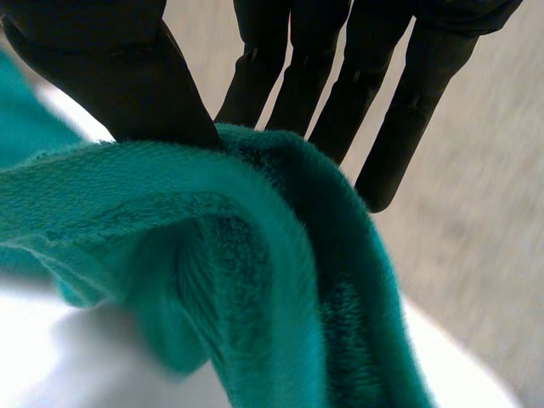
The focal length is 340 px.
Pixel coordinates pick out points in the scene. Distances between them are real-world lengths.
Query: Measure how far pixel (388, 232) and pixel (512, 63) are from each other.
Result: Approx. 13.2 in
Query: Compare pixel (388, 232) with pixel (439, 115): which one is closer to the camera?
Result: Pixel (439, 115)
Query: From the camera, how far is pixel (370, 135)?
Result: Approx. 24.3 in
